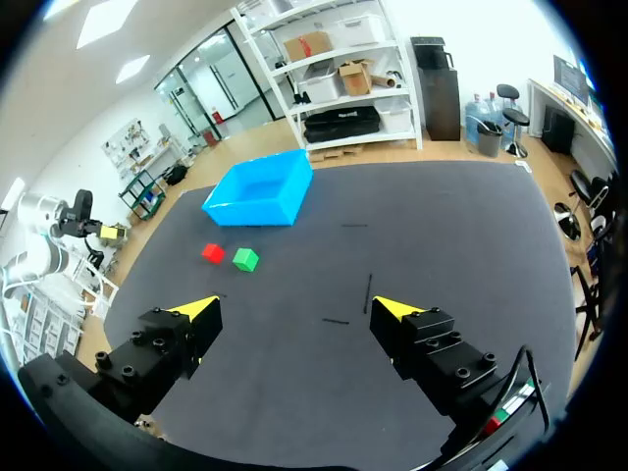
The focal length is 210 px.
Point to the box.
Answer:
[246, 217]

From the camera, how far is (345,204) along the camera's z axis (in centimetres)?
38.5

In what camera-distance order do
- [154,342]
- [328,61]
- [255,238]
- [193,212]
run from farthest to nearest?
[328,61]
[193,212]
[255,238]
[154,342]

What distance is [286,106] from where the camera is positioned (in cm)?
163.2

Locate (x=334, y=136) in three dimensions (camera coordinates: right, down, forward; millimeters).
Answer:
(290, -854, 1788)

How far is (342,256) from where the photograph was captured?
314mm

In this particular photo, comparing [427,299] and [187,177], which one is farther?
[187,177]

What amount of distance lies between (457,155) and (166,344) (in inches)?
76.41

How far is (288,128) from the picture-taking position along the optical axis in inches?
112.91

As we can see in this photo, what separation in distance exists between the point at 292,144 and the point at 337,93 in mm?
1057

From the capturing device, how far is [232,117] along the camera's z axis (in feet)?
11.884

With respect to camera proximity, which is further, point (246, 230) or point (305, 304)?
point (246, 230)

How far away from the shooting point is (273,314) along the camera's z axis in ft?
0.955

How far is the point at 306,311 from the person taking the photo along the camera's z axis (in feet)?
0.904

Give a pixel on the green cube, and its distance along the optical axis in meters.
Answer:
(246,259), 0.349 meters

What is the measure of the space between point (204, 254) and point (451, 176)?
0.536 meters

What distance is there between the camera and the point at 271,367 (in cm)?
23.4

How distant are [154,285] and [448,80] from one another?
7.040 feet

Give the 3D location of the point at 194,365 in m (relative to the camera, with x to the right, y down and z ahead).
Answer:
(-0.048, 0.061, 0.068)
